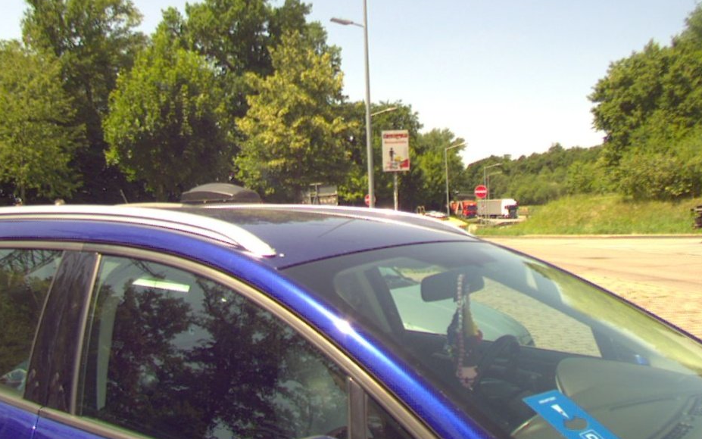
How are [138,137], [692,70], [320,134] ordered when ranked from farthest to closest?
[692,70] > [138,137] > [320,134]

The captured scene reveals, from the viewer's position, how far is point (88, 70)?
1752 inches

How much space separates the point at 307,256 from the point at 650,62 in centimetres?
5049

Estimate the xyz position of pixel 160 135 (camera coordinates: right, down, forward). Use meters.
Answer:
(-8.65, -3.71, 33.37)

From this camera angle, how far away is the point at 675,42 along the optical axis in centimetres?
5204

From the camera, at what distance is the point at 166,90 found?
33.9 m

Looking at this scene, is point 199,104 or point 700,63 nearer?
point 199,104

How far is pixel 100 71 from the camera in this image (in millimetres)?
51482

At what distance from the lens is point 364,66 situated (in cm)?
2738

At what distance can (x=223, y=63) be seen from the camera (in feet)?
235

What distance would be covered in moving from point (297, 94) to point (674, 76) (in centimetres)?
3200

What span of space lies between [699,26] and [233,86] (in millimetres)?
36815

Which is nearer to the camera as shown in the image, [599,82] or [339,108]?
[339,108]

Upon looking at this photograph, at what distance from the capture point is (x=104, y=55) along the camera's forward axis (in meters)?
46.6

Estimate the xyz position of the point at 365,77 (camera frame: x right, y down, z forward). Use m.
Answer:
(0.42, -4.94, 27.20)

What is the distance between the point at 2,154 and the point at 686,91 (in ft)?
128

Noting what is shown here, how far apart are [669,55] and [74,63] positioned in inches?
1442

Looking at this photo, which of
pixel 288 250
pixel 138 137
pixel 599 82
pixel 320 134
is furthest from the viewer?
pixel 599 82

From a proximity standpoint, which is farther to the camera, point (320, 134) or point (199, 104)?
point (199, 104)

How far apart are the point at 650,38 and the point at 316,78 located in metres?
33.6

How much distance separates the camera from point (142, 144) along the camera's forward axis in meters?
33.6

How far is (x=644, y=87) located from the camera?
4850 centimetres

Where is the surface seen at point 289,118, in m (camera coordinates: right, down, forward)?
(-2.09, -3.23, 24.76)
